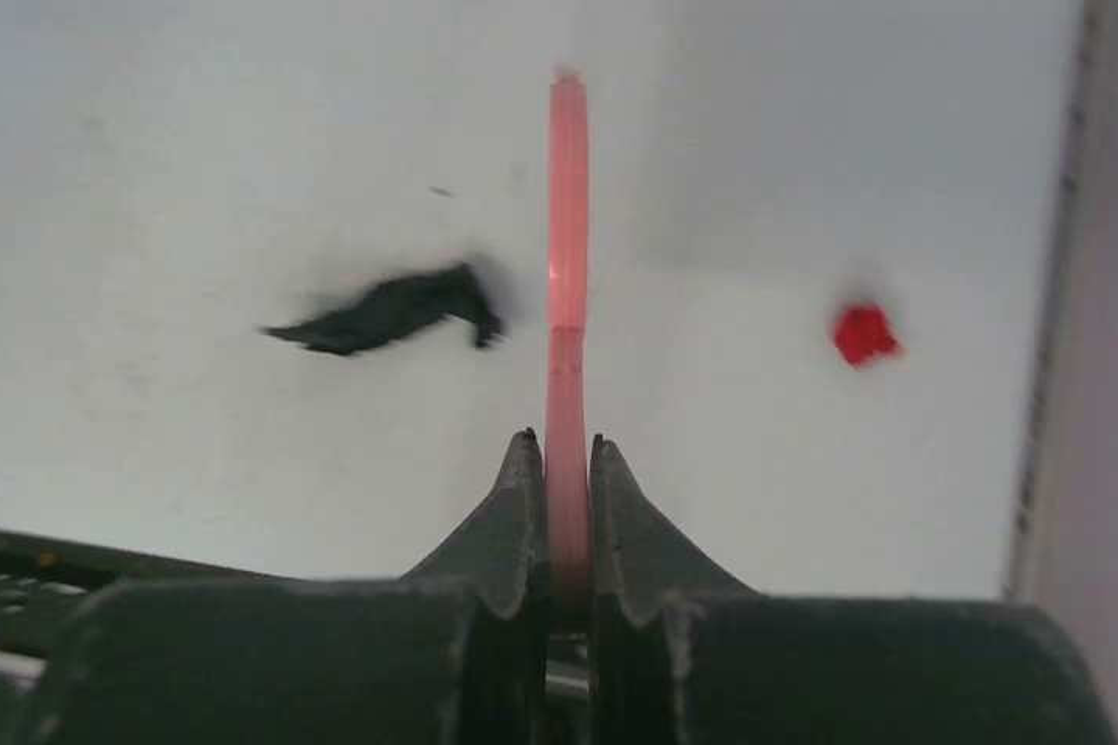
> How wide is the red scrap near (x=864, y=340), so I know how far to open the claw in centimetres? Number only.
3.0
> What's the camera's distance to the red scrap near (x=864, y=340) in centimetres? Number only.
37.2
